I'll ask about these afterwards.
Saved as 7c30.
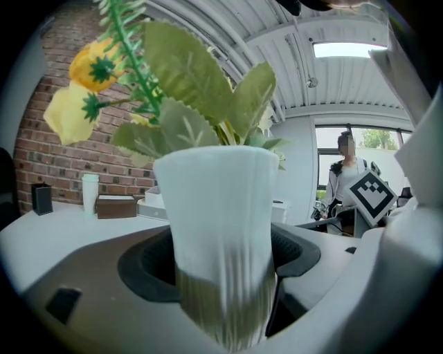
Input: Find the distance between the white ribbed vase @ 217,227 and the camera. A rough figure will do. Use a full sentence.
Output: From the viewpoint of this photo, the white ribbed vase @ 217,227 is 5 cm away.
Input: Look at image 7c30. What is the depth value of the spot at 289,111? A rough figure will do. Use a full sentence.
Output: In camera coordinates, the spot at 289,111 has a depth of 218 cm.
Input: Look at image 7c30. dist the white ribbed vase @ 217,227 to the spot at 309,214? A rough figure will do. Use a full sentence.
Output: Measured in 3D, the distance from the white ribbed vase @ 217,227 to the spot at 309,214 is 267 cm.
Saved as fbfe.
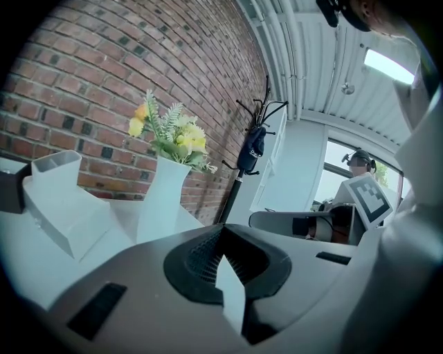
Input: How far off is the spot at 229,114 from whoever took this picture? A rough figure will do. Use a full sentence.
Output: Relative to the camera, the spot at 229,114 sits at a depth of 76 cm.
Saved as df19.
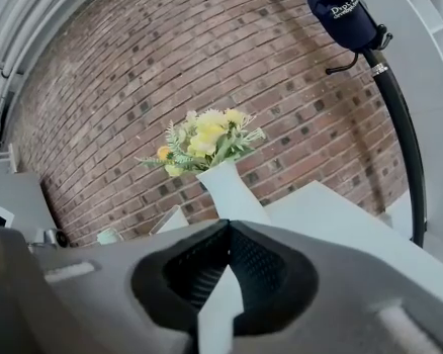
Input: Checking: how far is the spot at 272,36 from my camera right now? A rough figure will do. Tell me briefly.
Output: The depth of the spot at 272,36 is 45 cm.
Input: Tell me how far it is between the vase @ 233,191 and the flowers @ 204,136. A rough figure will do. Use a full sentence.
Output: The vector from the vase @ 233,191 to the flowers @ 204,136 has a length of 11 cm.
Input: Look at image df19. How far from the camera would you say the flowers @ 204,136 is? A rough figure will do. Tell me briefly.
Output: From the lens, the flowers @ 204,136 are about 26 cm away.
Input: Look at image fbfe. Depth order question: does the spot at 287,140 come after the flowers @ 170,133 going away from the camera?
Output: yes
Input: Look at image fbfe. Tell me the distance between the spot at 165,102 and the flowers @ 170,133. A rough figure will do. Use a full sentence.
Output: Measured in 3D, the distance from the spot at 165,102 to the flowers @ 170,133 is 35 cm.
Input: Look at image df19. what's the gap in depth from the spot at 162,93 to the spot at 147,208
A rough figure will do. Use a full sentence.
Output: The distance from the camera to the spot at 147,208 minus the distance to the spot at 162,93 comes out to 13 cm.
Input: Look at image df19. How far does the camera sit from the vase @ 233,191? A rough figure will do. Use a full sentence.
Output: The vase @ 233,191 has a depth from the camera of 29 cm.
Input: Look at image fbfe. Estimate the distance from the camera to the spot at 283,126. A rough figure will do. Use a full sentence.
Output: The spot at 283,126 lies at roughly 106 cm from the camera.
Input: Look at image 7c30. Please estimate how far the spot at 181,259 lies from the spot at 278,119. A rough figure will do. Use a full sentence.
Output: From the spot at 181,259 to the spot at 278,119 it is 302 cm.
